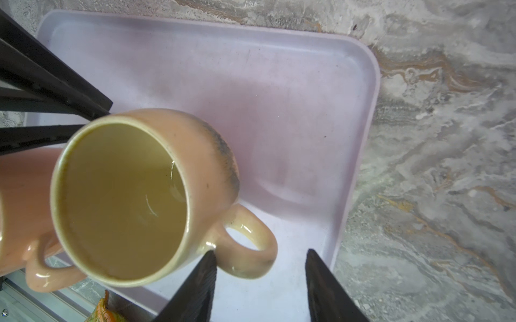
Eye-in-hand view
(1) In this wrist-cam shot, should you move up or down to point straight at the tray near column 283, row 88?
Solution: Up
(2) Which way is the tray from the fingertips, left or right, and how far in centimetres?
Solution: 2.4 cm to the right
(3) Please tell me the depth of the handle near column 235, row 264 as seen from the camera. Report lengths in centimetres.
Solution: Around 8.9 cm
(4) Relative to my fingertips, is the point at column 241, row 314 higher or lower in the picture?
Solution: Lower
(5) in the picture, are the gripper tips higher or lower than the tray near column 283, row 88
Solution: Lower
